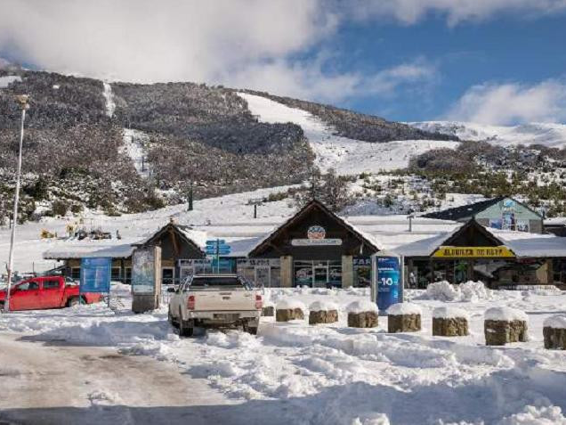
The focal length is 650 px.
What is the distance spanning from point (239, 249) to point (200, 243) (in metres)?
2.91

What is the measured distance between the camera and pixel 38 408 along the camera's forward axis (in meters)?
8.33

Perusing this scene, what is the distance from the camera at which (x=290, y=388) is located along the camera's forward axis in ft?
30.1

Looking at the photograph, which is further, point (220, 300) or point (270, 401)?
point (220, 300)

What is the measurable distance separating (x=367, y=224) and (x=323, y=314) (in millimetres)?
33821

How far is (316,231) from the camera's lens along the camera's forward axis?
4276 centimetres

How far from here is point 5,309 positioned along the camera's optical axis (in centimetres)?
2698

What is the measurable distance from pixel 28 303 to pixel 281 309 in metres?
13.9

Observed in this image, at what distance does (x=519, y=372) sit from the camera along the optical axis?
9754 millimetres

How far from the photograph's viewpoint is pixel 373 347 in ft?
43.1

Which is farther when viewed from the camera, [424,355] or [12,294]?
[12,294]

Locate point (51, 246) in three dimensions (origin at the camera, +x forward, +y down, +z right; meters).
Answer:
(62.79, 3.29, -22.50)

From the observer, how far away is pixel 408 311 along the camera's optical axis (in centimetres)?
1569

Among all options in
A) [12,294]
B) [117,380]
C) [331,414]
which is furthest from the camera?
[12,294]

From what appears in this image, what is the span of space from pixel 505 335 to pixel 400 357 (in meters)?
2.34

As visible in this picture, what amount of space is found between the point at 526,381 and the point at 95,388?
6.29 metres

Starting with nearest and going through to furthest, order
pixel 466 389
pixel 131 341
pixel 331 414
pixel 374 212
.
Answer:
pixel 331 414 → pixel 466 389 → pixel 131 341 → pixel 374 212

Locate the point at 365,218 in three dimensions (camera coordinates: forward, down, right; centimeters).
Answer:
(5534, 53, 698)

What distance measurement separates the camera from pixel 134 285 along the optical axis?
25.1 meters

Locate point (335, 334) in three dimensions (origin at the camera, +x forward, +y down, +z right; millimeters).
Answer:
(15499, 2901, 1237)

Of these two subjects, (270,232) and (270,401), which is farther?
(270,232)

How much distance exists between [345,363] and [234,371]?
1.94 meters

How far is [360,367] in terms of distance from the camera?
10882 mm
